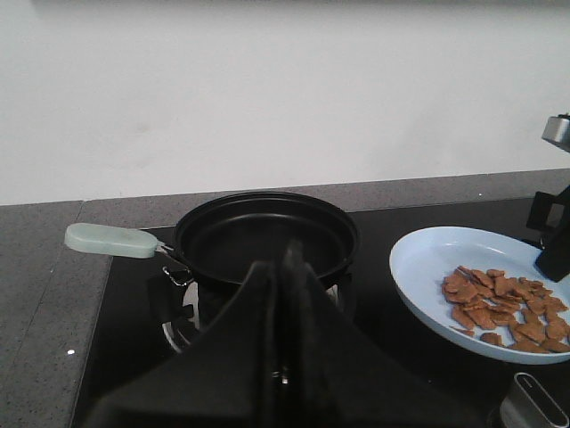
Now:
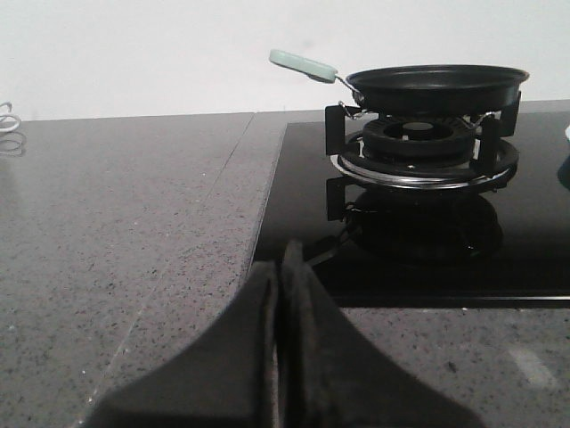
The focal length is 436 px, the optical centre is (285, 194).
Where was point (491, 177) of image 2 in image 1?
hidden
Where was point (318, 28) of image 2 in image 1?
[154, 113]
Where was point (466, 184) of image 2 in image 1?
hidden
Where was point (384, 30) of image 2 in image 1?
[228, 116]
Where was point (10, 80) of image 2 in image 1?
out of view
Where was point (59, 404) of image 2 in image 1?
out of view
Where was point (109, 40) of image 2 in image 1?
out of view
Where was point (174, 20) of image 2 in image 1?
out of view
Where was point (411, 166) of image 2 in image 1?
hidden
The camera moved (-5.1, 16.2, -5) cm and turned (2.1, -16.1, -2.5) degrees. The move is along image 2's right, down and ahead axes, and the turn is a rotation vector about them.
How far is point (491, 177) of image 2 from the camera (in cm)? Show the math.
Same point in image 1: hidden, so can't triangulate
Depth ≈ 38.2 cm
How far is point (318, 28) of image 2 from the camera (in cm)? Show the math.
Same point in image 1: (154, 113)
Lens distortion: small
Corrected for the turn = (154, 113) rotated by (-2.1, 16.1, 2.5) degrees = (284, 130)
Disparity in y = 130 - 28 = 102 px
Pixels from centre = 130 - 194 = -64 px
Depth = (focal length * move down - pixels from centre * move ahead) / disparity = (436 * 16.2 - (-64) * (-5)) / 102 = (7063.2 - 320) / 102 = 6743.2 / 102 = 66.1 cm
